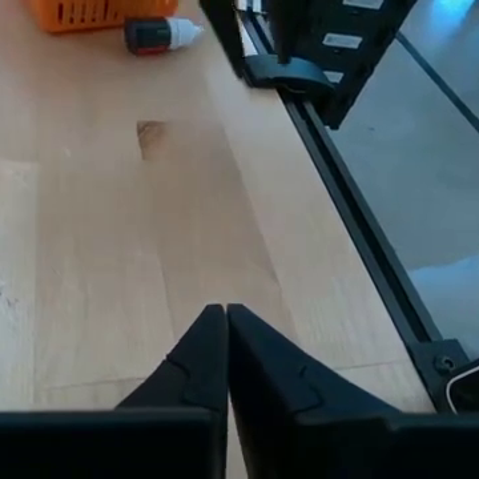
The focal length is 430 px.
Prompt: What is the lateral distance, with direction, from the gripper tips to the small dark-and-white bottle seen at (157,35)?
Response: 2.5 centimetres left

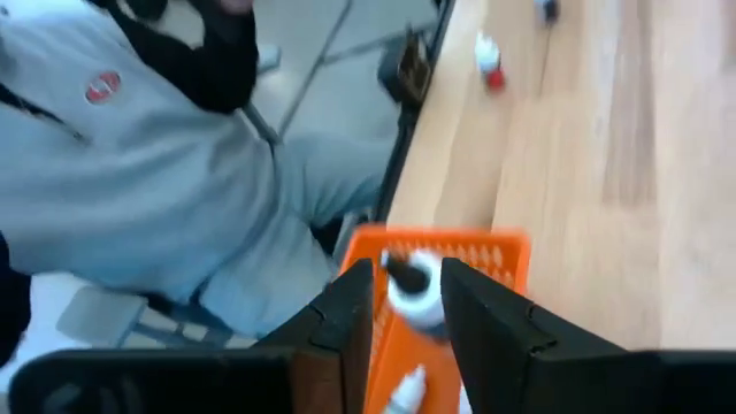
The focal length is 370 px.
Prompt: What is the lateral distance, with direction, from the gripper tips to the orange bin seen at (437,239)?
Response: 2.9 centimetres right

